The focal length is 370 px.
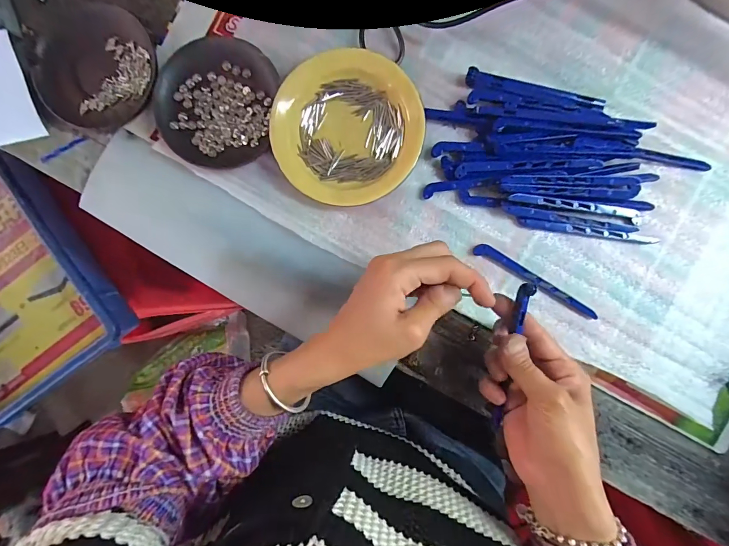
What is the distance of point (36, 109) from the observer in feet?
1.18

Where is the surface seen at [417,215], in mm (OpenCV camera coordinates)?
(49, -54, 342)

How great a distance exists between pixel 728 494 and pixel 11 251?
89.7 cm

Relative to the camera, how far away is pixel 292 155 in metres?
0.34

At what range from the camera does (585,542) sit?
24.3 cm

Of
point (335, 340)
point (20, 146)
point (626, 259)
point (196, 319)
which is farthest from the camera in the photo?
point (196, 319)

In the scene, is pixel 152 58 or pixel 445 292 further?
pixel 152 58

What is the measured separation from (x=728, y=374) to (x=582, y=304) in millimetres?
139

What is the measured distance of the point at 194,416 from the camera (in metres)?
0.27

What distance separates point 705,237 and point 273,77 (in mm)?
410

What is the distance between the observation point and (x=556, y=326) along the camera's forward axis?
0.34 metres

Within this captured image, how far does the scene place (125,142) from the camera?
13.95 inches

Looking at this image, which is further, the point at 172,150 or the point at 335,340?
the point at 172,150

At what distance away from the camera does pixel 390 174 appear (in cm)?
33.7

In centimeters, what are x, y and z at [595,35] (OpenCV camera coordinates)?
(20.3, -20.8, 32.3)

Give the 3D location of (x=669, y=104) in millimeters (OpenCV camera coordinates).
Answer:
(270, -149, 325)

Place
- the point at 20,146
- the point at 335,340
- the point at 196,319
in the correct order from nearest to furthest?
the point at 335,340, the point at 20,146, the point at 196,319

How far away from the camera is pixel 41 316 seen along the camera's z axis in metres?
0.54

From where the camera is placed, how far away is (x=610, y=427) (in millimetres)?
339

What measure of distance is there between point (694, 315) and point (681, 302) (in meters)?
0.01

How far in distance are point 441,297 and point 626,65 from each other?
0.28 meters

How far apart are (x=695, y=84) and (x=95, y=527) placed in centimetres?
55.8

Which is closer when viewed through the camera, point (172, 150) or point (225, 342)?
point (172, 150)
